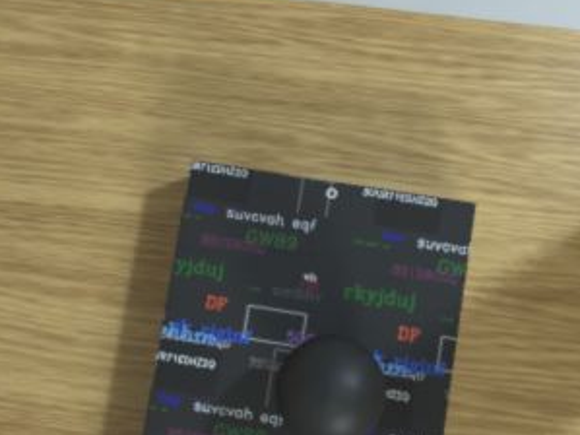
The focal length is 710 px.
Looking at this photo, is the spot at <386, 340> or the spot at <251, 43> farther from where the picture was taken?
A) the spot at <386, 340>
B) the spot at <251, 43>
Answer: B
Looking at this photo, what's the depth of the book at <284, 292>?
A) 1.384 m
B) 0.395 m
C) 0.911 m
D) 0.600 m
Answer: B
From where this photo was taken, how far away is the spot at <553, 121>?
A) 1.052 m
B) 0.671 m
C) 0.428 m
Answer: C
i need the depth for the spot at <495, 336>
A) 1.713 m
B) 0.668 m
C) 0.417 m
D) 1.069 m
Answer: C
How far is the spot at <322, 307> away from the book at <284, 292>? I need it in m.
Answer: 0.023 m.
Say how far the spot at <167, 222> is from the spot at <553, 121>.
A) 0.101 m
B) 0.158 m
C) 0.246 m
Answer: C
